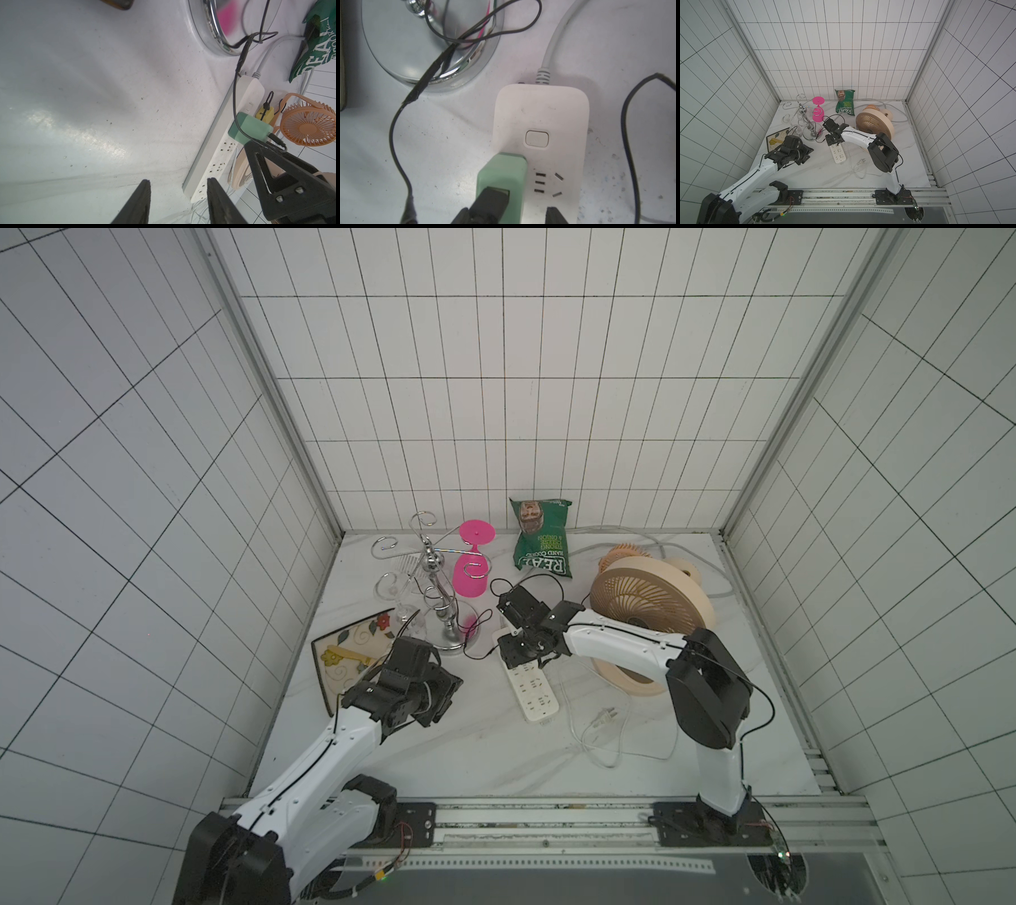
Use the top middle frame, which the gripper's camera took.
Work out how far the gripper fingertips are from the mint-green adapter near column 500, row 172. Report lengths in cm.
roughly 3.1 cm

